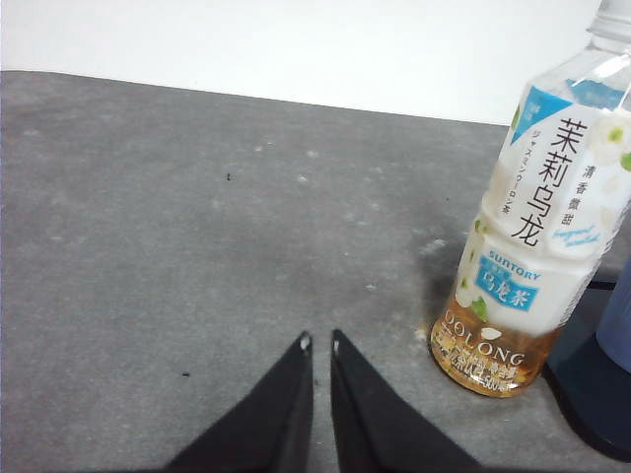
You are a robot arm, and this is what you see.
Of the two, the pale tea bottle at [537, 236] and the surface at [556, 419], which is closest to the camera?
pale tea bottle at [537, 236]

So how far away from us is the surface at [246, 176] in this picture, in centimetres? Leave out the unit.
45.9

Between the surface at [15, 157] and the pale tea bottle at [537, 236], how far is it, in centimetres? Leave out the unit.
45.1

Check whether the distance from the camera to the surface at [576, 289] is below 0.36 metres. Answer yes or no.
yes

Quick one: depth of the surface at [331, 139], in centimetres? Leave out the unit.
58.6

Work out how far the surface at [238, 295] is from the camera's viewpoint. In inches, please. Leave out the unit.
12.2

